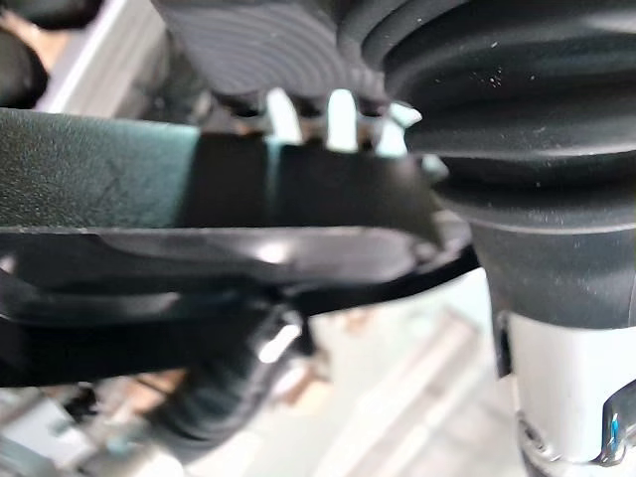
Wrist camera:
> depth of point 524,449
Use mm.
105mm
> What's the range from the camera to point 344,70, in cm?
9.6cm
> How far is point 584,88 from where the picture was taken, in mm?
49mm
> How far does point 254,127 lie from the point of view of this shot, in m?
0.152m
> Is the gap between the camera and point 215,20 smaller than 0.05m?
no
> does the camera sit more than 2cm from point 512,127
yes
